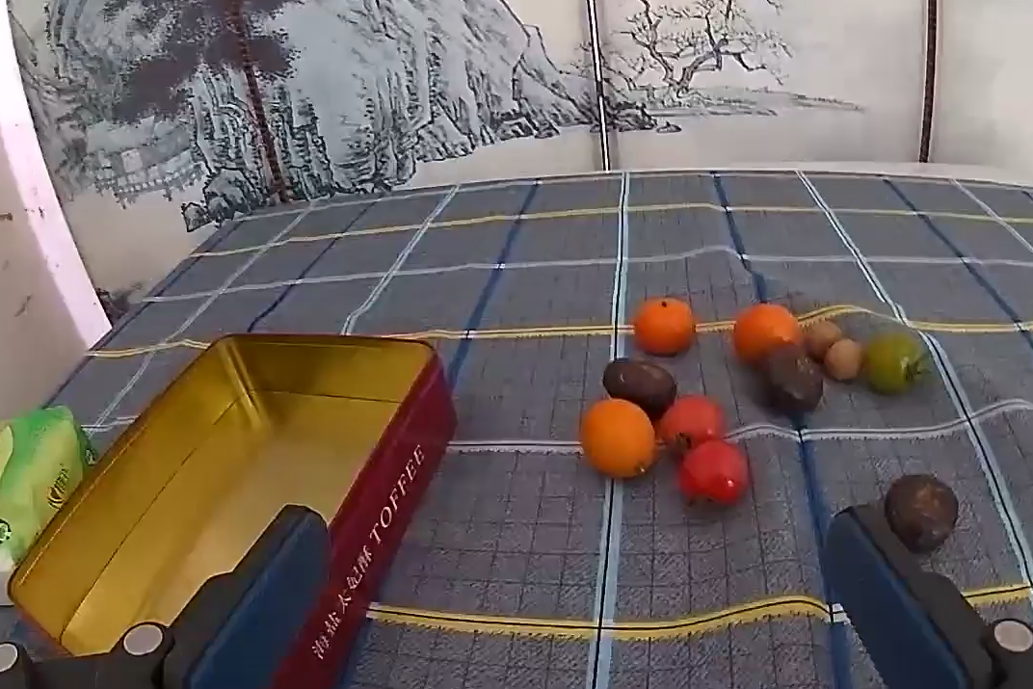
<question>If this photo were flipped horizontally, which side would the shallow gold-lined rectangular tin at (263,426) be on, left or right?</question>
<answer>Right</answer>
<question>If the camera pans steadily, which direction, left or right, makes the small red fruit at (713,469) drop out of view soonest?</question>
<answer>Left</answer>
